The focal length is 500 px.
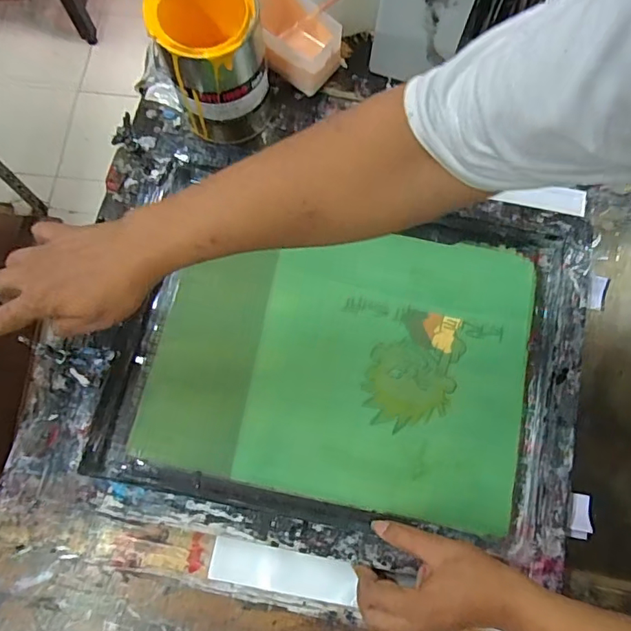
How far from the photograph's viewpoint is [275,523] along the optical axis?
18.64 inches

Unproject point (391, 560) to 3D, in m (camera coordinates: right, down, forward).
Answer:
(0.074, 0.234, 0.461)

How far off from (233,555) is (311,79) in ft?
1.741

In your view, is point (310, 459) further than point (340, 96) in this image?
No

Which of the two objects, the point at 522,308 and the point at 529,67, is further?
the point at 522,308

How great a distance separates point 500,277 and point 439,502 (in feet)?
0.840

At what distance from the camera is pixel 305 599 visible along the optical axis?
480 millimetres

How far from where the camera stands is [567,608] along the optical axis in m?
0.380

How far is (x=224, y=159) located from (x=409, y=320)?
0.282 m

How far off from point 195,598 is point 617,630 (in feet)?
1.227

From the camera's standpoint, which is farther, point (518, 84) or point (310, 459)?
point (310, 459)

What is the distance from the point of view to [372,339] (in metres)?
0.555

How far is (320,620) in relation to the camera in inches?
18.73

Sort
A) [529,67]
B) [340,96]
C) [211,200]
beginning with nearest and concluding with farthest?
[529,67], [211,200], [340,96]

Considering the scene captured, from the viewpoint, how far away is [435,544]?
435mm

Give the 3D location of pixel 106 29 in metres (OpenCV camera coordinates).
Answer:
(-0.688, -0.953, 1.765)

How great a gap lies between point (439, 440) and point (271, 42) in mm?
481

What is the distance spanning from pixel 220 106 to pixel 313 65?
0.115 m

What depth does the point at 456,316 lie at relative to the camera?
55.7cm

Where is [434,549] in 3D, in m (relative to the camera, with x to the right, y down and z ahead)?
(0.108, 0.210, 0.432)

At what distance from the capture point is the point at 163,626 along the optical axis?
48.2 centimetres

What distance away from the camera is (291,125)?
0.634m

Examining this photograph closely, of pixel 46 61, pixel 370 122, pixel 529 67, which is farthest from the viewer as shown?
pixel 46 61
